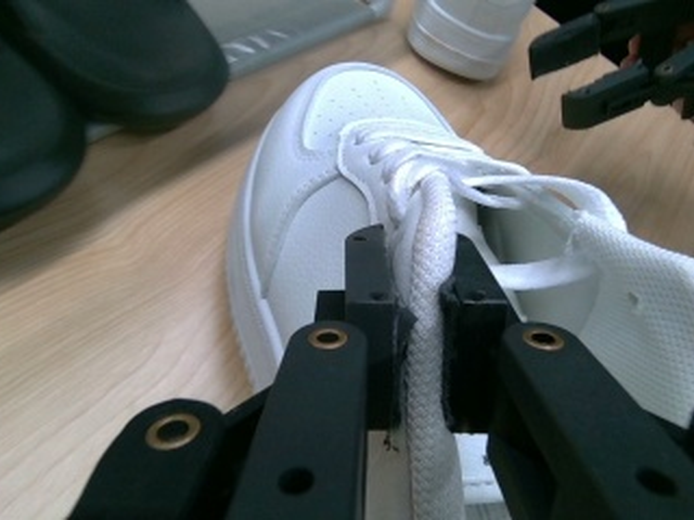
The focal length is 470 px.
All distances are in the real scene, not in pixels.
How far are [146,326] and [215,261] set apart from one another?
4.3cm

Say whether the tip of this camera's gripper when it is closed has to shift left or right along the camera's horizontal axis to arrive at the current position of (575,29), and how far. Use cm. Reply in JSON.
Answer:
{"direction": "right", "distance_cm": 11.7}

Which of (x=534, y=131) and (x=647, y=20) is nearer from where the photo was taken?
(x=647, y=20)

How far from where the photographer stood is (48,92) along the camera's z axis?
201 mm

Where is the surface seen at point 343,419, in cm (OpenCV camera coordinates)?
(0.0, 2.0, 5.8)

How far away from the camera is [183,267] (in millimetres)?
217

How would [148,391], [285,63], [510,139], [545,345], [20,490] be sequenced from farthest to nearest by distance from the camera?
[510,139] → [285,63] → [148,391] → [20,490] → [545,345]

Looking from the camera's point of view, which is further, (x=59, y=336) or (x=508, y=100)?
(x=508, y=100)

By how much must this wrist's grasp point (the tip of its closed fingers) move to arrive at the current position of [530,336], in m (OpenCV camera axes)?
(0.017, 0.005, -0.040)

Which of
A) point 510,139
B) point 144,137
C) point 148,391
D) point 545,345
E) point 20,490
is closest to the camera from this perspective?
point 545,345

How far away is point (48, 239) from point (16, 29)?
98mm

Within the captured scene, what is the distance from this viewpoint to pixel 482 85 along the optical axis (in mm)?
370

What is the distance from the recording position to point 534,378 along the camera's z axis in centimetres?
6.4

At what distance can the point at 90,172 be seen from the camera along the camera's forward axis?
229 mm

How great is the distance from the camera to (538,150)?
346 millimetres

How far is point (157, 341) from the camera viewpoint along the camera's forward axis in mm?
197

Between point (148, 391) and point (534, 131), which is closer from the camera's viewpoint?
point (148, 391)

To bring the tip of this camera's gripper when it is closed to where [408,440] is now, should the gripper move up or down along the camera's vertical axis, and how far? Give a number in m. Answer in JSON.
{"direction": "down", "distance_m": 0.026}

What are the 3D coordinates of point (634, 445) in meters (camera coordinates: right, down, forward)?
(0.032, 0.021, 0.052)

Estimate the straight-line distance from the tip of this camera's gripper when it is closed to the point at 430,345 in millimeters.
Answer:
29

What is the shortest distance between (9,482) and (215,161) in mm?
165

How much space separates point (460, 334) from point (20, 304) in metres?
0.185

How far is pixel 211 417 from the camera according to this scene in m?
0.061

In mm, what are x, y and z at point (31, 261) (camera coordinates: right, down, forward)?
(-132, 0, 199)

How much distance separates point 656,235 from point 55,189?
371 millimetres

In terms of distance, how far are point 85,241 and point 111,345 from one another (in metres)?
0.052

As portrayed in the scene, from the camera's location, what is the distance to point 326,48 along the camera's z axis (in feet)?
1.104
